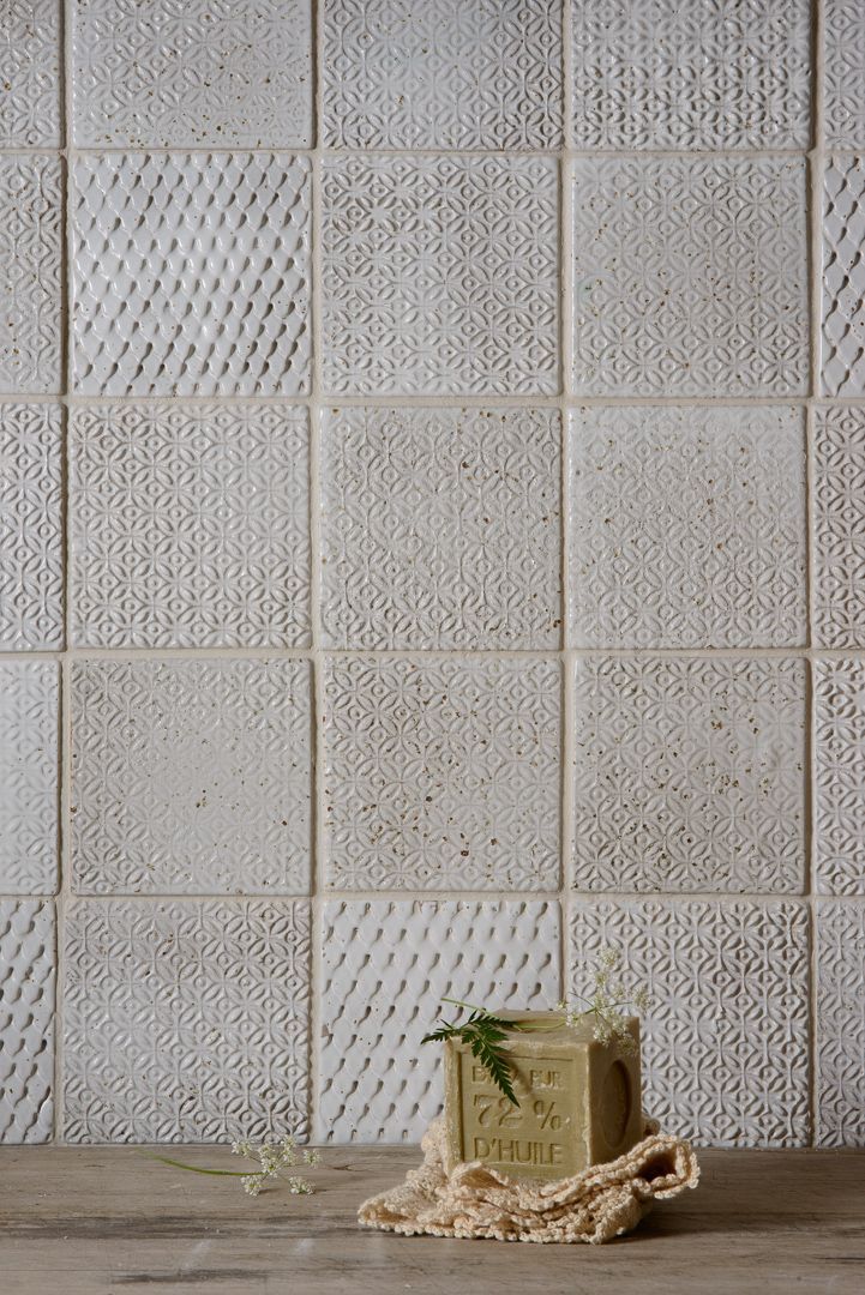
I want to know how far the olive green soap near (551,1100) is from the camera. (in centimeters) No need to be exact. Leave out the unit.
87
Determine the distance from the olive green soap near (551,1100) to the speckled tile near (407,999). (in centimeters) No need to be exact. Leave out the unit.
14
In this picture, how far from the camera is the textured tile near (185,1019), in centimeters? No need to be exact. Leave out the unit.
100
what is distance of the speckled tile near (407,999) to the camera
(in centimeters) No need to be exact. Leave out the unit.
99
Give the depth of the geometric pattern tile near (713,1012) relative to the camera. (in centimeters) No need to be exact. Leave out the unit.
99
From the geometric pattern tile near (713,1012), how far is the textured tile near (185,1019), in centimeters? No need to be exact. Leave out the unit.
28
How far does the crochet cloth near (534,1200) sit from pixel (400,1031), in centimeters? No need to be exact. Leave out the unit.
16
